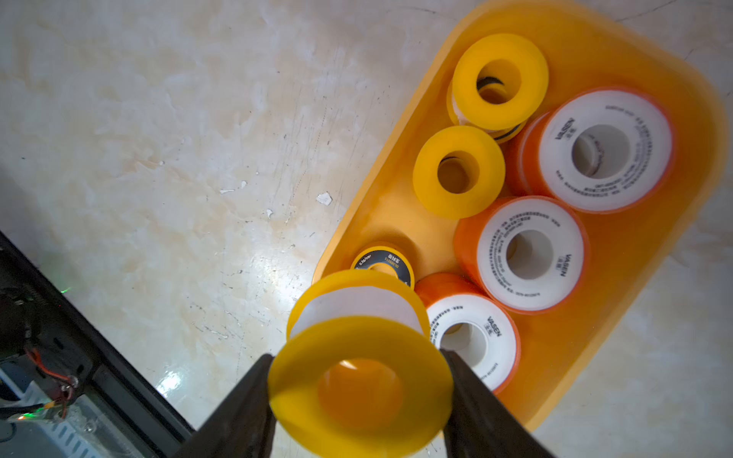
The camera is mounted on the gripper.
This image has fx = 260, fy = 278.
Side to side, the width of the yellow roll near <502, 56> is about 2.4 in.
